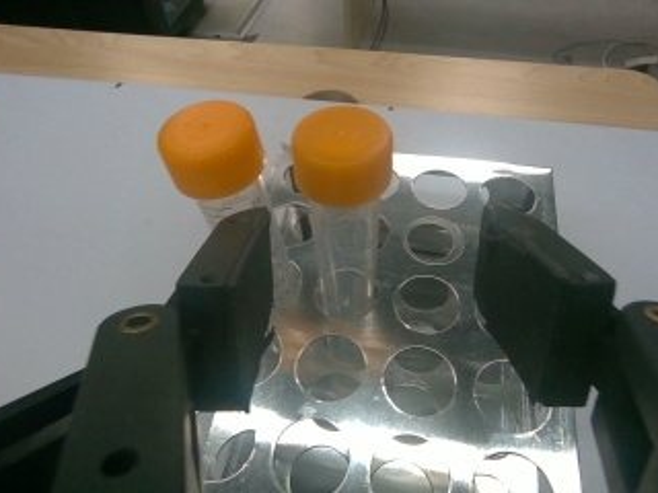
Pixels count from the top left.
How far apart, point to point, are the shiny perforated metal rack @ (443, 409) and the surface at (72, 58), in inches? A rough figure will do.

17 inches

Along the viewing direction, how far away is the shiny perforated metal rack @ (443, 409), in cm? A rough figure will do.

11 centimetres

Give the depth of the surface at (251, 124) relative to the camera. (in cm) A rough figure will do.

10 centimetres

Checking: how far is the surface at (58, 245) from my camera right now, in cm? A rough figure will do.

25 centimetres

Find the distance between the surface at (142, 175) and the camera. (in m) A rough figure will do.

0.27 metres

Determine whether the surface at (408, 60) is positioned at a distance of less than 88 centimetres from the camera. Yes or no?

yes

